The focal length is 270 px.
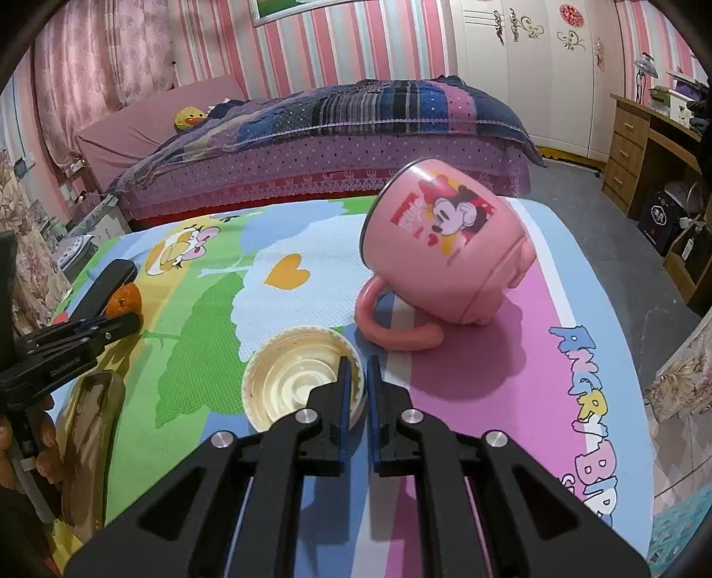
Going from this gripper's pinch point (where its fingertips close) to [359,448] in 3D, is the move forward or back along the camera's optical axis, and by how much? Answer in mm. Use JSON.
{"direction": "back", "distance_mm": 20}

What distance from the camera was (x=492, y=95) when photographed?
147.9 centimetres

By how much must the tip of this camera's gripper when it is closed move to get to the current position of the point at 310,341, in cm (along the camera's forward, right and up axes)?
(0.1, -2.4, 1.2)

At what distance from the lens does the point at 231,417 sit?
0.127 meters

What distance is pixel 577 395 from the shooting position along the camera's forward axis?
3.93 inches

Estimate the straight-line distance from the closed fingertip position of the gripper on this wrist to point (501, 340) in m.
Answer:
0.079

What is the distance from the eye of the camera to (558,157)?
1619 millimetres

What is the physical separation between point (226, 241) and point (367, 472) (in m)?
0.228

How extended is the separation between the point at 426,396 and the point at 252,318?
120mm

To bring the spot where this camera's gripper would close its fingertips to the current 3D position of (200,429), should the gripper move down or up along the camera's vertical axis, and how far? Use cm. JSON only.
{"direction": "down", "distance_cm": 4.2}

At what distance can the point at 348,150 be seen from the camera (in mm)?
795

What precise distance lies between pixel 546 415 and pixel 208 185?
124.6 cm

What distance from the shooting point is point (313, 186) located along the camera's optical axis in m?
0.914

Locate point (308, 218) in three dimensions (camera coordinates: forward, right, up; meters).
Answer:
(0.242, -0.044, 0.067)

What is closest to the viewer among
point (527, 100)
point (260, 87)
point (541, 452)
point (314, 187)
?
point (541, 452)

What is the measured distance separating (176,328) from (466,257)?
0.666 feet

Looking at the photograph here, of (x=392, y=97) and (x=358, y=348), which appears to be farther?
(x=392, y=97)

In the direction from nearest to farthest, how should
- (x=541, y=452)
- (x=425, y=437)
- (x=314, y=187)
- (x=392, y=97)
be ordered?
(x=425, y=437) → (x=541, y=452) → (x=392, y=97) → (x=314, y=187)

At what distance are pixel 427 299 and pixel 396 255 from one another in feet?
0.084

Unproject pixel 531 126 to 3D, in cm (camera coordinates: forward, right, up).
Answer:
(154.6, 137.7, 131.2)

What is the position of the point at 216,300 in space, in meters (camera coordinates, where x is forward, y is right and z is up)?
(0.192, -0.108, -0.007)

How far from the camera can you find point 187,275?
0.219 m

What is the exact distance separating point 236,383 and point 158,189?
4.575 feet

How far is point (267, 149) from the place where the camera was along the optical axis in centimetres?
83.8

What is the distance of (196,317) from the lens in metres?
0.184

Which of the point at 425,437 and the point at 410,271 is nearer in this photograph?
the point at 425,437

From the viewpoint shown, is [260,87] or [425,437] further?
[260,87]
